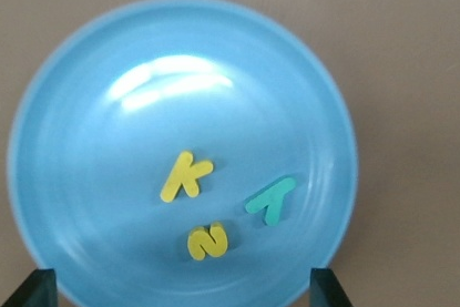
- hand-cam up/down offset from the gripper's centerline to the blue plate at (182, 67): up 3 inches
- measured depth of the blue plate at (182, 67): 10 inches
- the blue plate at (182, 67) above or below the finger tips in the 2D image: above
